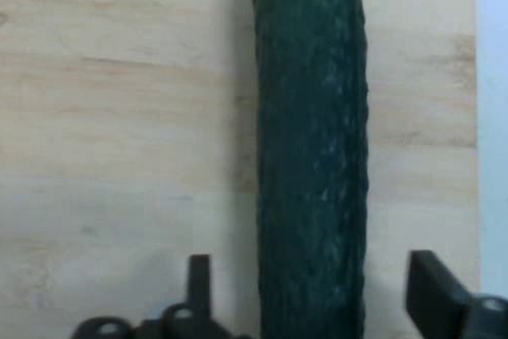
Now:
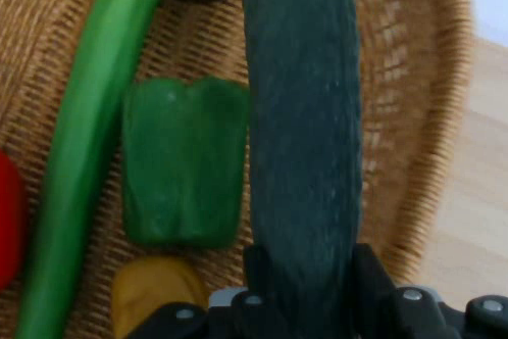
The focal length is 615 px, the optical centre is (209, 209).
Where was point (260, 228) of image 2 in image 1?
moved
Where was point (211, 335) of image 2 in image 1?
moved
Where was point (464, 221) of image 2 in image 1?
out of view
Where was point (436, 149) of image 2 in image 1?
out of view
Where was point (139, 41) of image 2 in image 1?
out of view
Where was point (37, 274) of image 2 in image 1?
out of view
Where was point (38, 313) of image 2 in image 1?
out of view
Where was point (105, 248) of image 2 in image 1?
out of view
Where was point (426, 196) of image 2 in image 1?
out of view
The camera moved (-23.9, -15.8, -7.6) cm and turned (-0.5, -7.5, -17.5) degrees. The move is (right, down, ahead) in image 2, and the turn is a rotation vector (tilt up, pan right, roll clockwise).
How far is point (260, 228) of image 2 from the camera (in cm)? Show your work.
In image 1: it moved, so can't triangulate
Estimated depth ≈ 19.1 cm
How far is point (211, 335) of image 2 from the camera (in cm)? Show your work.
In image 1: it moved, so can't triangulate
Estimated depth ≈ 14.5 cm
